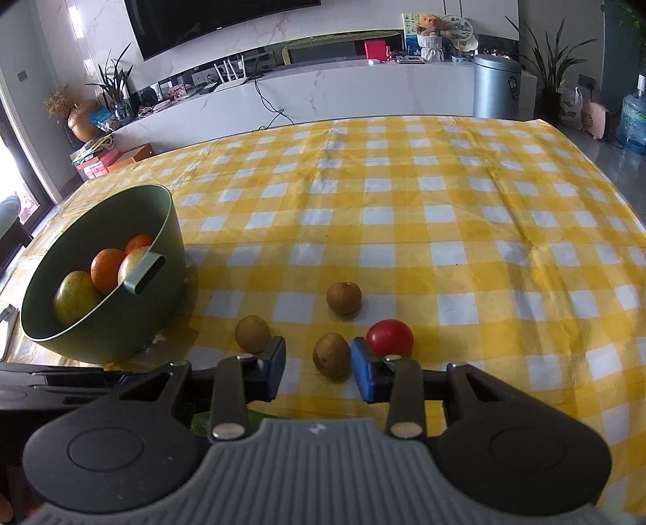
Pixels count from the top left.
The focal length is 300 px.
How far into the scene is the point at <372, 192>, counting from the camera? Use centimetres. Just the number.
32.3
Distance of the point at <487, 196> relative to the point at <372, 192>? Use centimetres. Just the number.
13.0
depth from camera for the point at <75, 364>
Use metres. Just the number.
0.225
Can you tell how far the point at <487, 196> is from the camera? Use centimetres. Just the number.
28.6
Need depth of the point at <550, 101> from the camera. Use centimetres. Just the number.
118.2
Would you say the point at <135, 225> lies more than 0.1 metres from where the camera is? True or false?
true
